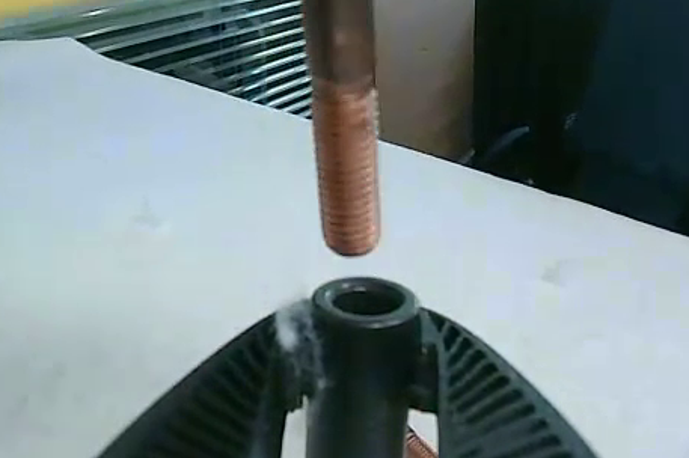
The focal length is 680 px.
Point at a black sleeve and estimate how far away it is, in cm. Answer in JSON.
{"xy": [364, 381], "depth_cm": 11.6}
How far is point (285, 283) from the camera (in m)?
0.373
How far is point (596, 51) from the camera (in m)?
0.495
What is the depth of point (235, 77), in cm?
109.1
